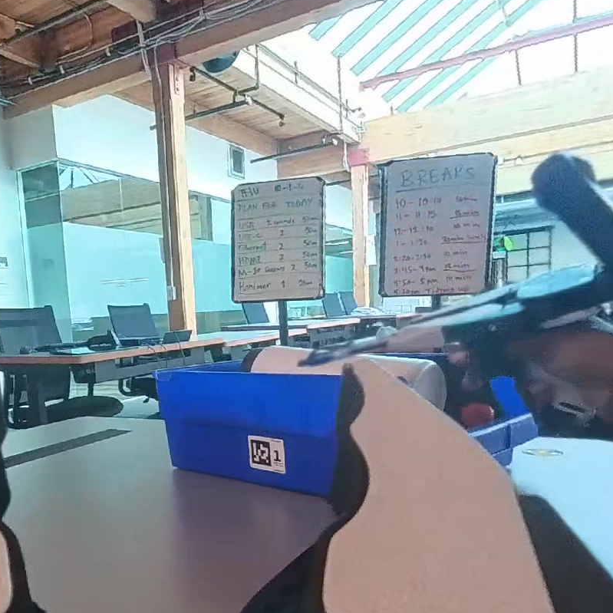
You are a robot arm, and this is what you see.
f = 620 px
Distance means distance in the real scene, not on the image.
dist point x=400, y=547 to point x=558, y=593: 1.8 cm
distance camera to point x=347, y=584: 7.3 cm
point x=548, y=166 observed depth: 46.5 cm
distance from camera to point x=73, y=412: 297.1 cm
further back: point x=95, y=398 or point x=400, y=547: point x=95, y=398
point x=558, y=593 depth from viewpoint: 7.7 cm
